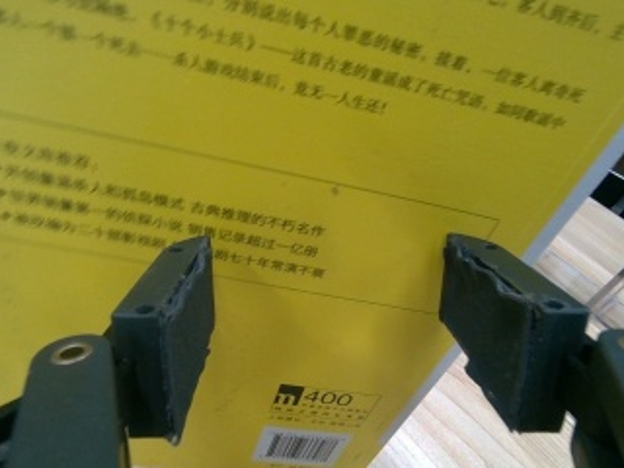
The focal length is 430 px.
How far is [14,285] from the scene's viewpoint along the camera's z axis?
0.121 m

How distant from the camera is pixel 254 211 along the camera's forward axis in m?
0.110

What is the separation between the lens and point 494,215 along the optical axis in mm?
105

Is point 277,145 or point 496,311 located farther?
point 277,145

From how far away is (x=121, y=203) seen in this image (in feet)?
0.352

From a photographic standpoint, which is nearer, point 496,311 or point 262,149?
point 496,311

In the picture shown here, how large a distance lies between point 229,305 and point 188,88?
63mm

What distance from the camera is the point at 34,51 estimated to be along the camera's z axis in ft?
0.285

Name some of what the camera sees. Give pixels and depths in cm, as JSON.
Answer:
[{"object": "back cover", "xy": [272, 176], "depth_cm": 10.5}]

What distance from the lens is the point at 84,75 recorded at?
0.295 ft

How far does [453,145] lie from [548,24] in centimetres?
3.0

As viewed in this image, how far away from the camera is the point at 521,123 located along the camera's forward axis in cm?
10.0

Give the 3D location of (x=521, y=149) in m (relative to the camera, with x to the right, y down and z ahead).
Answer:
(0.050, -0.020, 0.104)

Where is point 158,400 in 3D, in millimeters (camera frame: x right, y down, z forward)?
(-25, 27, 67)

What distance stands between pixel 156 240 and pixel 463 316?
0.260ft

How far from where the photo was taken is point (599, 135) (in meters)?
0.103

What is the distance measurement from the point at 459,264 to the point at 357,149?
0.035 m

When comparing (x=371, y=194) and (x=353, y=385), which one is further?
(x=353, y=385)
